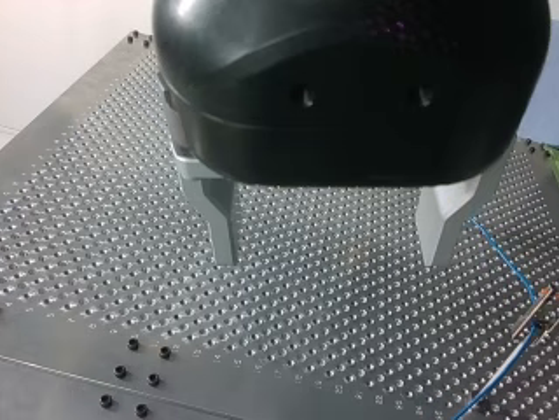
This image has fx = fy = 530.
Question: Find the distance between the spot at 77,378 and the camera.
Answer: 456 millimeters

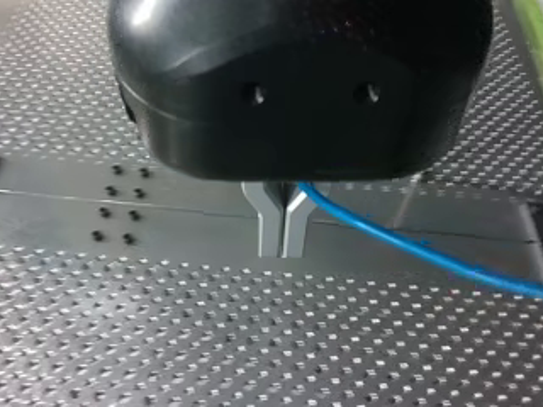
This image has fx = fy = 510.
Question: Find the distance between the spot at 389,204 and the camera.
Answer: 564 millimeters

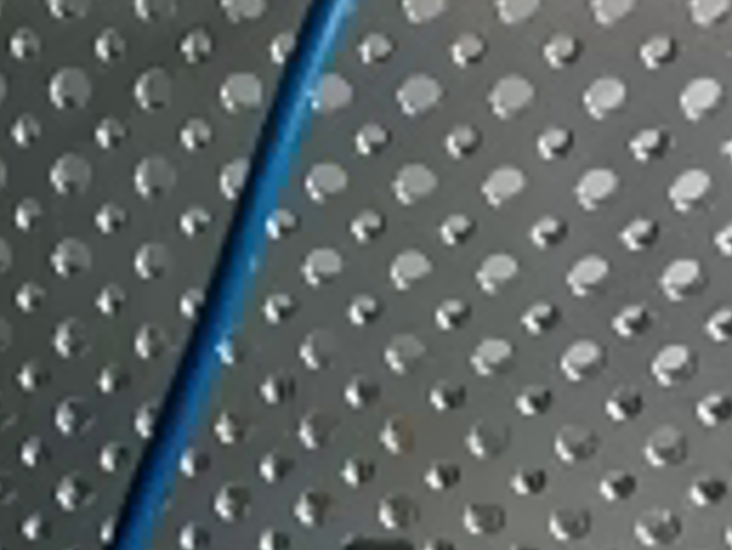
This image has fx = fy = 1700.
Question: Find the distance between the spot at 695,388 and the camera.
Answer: 404 millimeters

